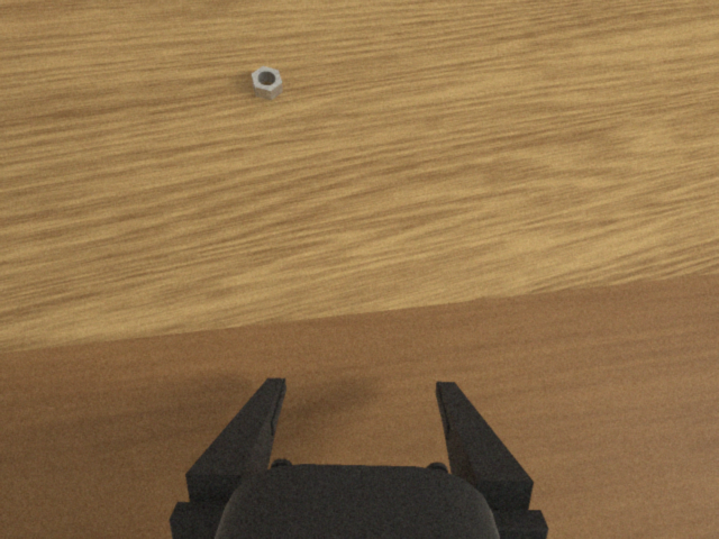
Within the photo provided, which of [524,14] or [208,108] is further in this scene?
[524,14]

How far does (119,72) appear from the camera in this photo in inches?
8.29

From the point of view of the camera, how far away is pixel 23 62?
205 mm

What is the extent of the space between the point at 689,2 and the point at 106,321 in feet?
1.226

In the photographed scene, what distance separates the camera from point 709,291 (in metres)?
0.214

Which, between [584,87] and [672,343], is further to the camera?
[584,87]

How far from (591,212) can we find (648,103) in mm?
85

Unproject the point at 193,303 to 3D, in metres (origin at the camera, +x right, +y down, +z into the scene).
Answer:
(-0.066, 0.014, 0.180)

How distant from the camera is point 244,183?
20.1 cm

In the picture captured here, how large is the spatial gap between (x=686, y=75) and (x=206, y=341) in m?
0.298

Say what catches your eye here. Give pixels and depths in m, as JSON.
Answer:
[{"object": "nut", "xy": [266, 76], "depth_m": 0.217}]

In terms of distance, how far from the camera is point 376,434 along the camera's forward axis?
6.78 inches

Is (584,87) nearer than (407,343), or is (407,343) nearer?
(407,343)

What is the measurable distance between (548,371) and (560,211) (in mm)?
78

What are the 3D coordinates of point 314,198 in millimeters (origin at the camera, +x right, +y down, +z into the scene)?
(-20, -32, 203)

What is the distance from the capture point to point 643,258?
217mm

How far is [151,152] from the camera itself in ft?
0.654

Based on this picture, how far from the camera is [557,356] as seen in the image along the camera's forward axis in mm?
193
